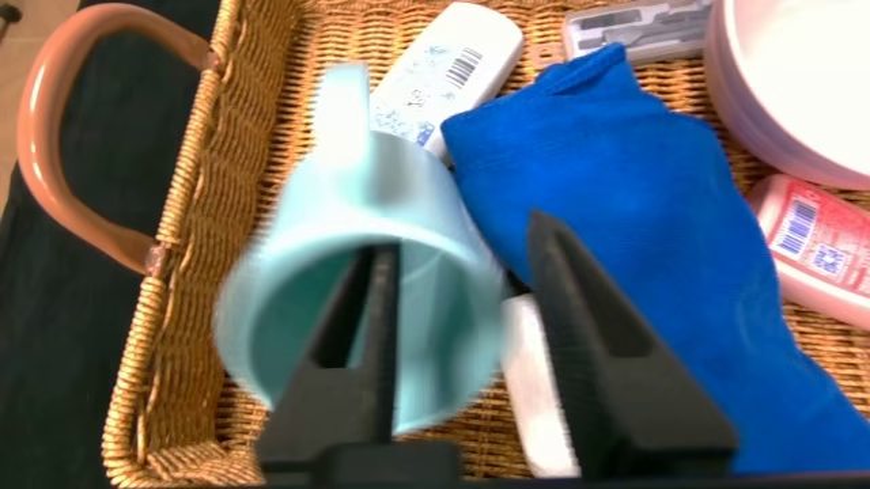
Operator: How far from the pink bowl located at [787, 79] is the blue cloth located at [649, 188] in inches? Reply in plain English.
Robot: It comes to 4.6 inches.
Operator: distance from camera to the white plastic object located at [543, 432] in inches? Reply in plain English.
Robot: 7.1 inches from the camera.
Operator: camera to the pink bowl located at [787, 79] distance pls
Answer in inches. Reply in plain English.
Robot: Its depth is about 8.4 inches.
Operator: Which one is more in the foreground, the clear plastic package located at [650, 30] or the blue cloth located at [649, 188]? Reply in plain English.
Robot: That's the blue cloth.
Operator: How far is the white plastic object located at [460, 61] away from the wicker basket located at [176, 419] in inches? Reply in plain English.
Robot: Around 8.8 inches, point to point.
